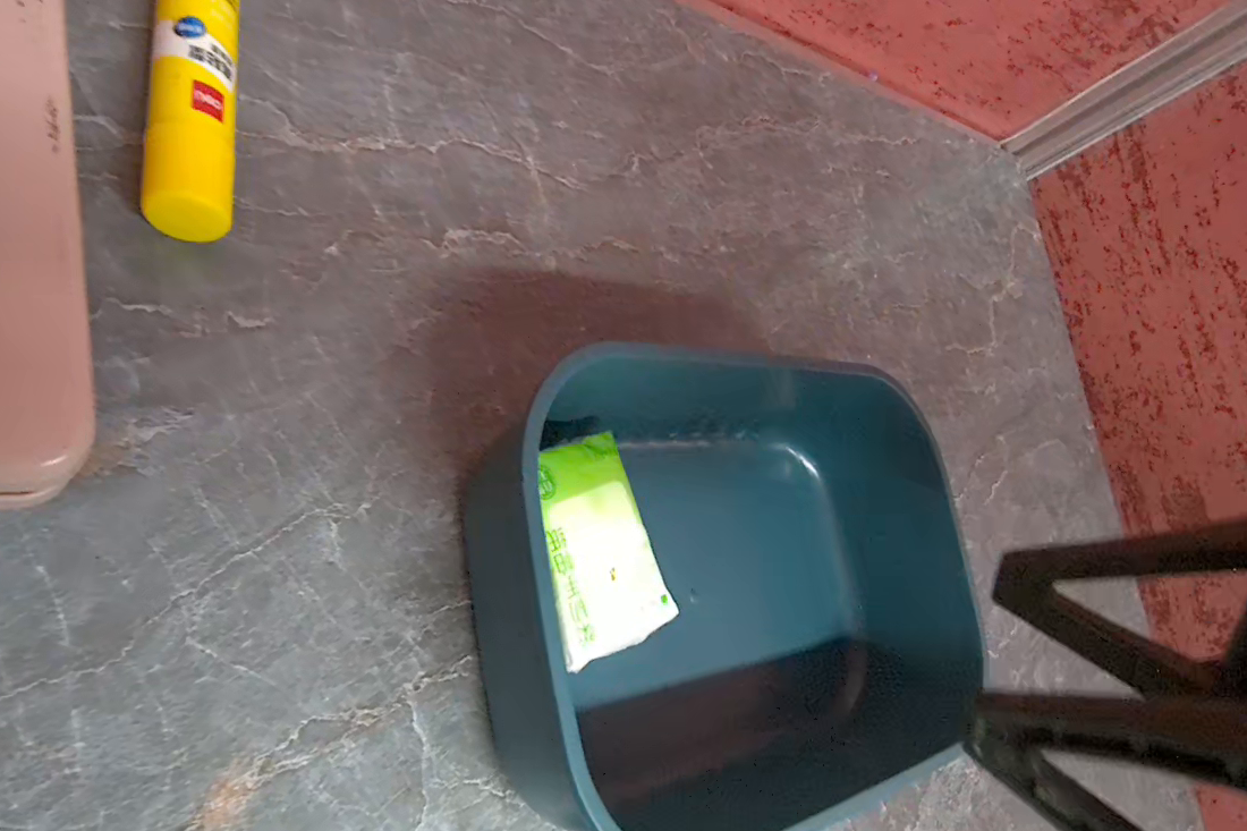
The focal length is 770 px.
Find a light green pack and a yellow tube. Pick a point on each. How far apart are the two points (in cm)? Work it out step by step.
Light green pack: at (611, 593), depth ≈ 27.5 cm
Yellow tube: at (187, 177), depth ≈ 23.1 cm
Gap in the image plane ≈ 17.9 cm
Depth gap = 27.5 − 23.1 = 4.4 cm
Distance = √(gap in the image plane² + depth gap²) = √(17.9² + 4.4²) = 18.4 cm
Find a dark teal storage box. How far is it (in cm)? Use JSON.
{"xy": [792, 701], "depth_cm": 36.3}
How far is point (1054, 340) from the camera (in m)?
0.65
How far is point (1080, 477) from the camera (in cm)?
62.2
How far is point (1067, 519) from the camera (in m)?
0.59
